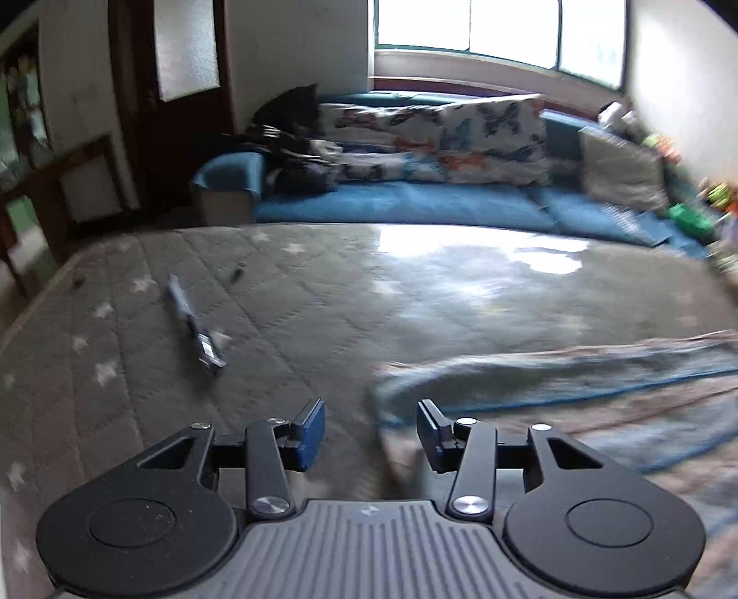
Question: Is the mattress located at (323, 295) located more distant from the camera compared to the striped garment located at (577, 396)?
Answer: yes

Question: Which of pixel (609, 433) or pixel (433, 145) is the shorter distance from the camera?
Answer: pixel (609, 433)

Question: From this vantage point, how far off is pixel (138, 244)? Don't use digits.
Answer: thirty-five centimetres

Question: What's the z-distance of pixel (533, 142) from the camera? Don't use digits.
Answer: one hundred thirty-nine centimetres

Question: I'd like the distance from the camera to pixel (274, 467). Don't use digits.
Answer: eight centimetres

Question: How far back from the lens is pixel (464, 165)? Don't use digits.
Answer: one hundred forty-one centimetres

